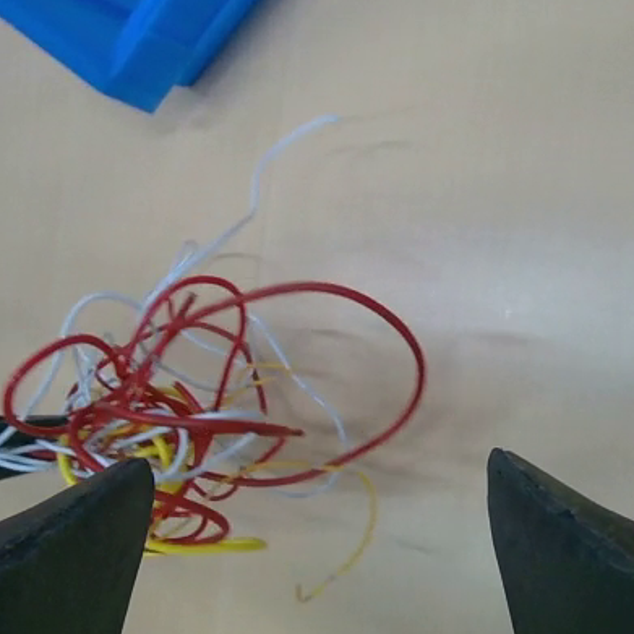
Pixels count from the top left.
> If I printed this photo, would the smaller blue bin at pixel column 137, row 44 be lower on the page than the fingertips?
No.
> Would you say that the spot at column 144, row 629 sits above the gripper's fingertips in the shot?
No.
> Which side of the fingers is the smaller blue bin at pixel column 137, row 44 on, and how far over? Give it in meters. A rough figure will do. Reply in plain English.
Seen from the wrist camera, the smaller blue bin at pixel column 137, row 44 is offset from the fingertips by 0.09 m to the left.
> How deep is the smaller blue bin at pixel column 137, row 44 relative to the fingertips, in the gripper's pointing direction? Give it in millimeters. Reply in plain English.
The forward offset of the smaller blue bin at pixel column 137, row 44 from the gripper's fingertips along the gripper's pointing direction is 240 mm.
